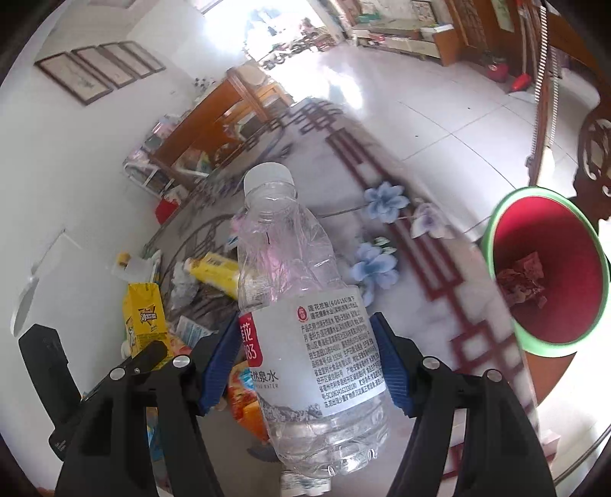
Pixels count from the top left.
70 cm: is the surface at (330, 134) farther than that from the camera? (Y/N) N
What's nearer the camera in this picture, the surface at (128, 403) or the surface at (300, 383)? The surface at (128, 403)
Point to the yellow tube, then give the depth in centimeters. (214, 272), 31 cm
